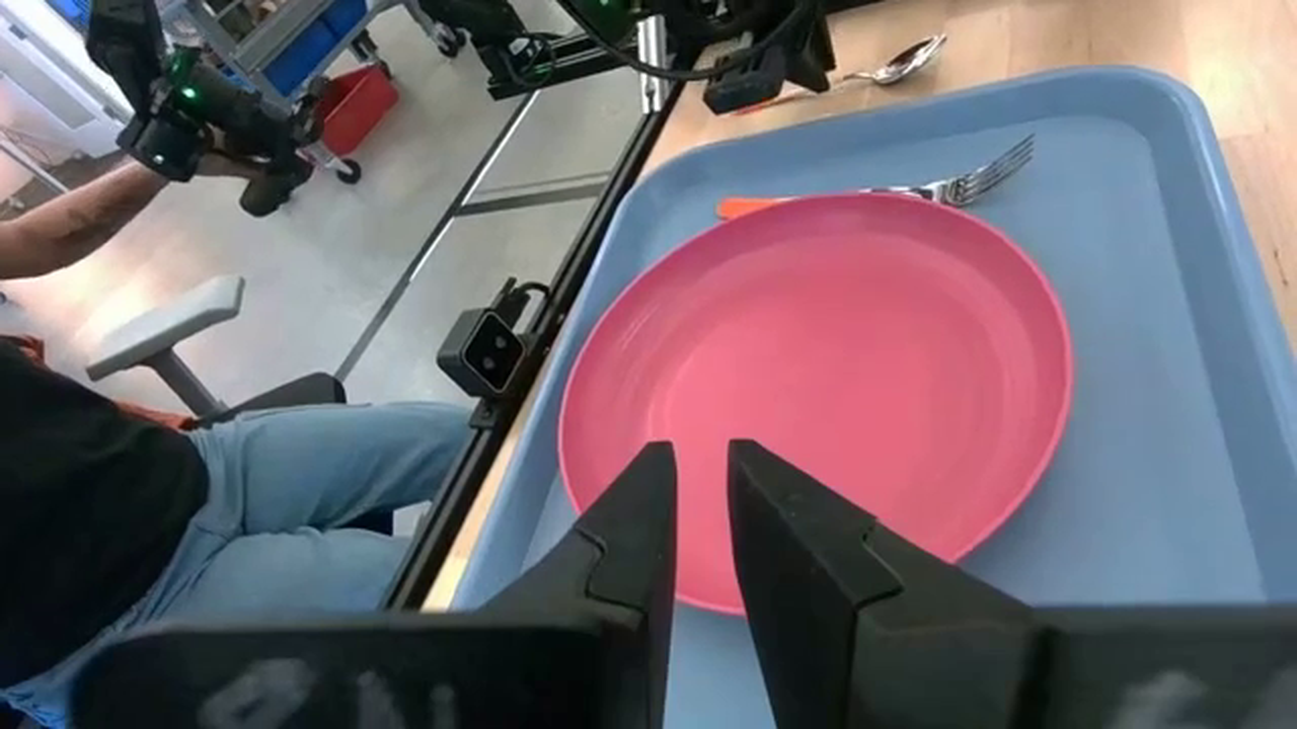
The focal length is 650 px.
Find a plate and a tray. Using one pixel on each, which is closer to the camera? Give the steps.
Plate: pixel (840, 333), depth ≈ 36.0 cm
Tray: pixel (1150, 523), depth ≈ 24.5 cm
Depths: 24.5 < 36.0
Closer: tray
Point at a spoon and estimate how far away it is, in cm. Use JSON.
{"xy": [921, 53], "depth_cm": 49.0}
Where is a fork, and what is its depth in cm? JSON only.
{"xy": [953, 191], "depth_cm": 38.3}
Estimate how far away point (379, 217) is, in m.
2.936
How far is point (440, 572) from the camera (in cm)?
37.7
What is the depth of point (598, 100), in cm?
273.8
